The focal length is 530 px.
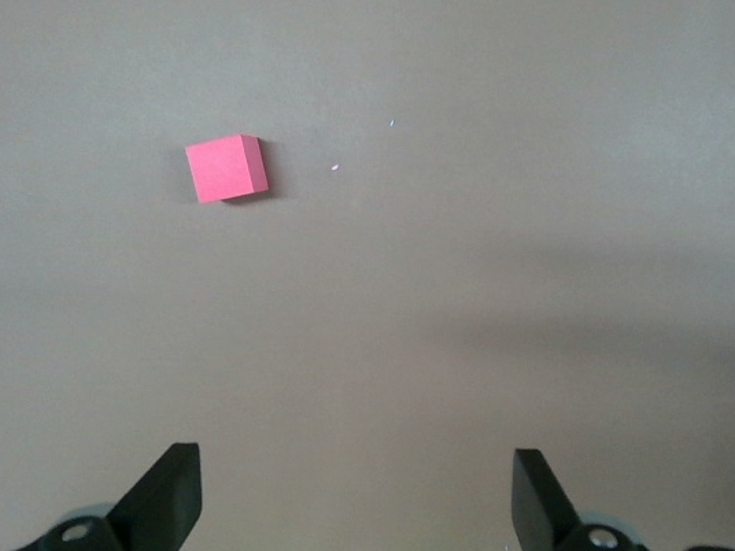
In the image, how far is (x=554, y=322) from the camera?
1.993ft

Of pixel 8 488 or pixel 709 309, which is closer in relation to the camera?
pixel 709 309

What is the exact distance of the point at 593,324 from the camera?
0.60m

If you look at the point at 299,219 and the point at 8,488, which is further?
the point at 8,488

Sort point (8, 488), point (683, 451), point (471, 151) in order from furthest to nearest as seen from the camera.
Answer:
point (8, 488) > point (683, 451) > point (471, 151)

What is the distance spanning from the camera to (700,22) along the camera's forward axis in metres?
0.54

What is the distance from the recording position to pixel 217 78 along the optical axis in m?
0.59

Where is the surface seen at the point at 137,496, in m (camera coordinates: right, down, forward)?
(-0.052, 0.050, 0.123)

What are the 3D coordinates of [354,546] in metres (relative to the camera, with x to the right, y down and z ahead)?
(-0.016, 0.348, 0.682)

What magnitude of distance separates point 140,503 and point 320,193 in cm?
50.4

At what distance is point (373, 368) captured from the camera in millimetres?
635

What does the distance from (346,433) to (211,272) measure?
25.3cm

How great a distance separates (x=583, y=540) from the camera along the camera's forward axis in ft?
0.34

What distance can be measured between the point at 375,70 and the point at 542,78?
18.0 centimetres

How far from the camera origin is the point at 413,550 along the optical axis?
67.7 centimetres

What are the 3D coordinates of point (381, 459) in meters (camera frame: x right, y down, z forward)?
(0.018, 0.228, 0.656)

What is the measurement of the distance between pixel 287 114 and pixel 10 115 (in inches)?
12.45

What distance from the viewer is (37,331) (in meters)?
0.66

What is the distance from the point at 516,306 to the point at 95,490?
582 mm

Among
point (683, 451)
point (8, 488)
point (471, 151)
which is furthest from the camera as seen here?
point (8, 488)

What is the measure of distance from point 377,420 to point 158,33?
505 millimetres

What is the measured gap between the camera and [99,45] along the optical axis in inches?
23.30
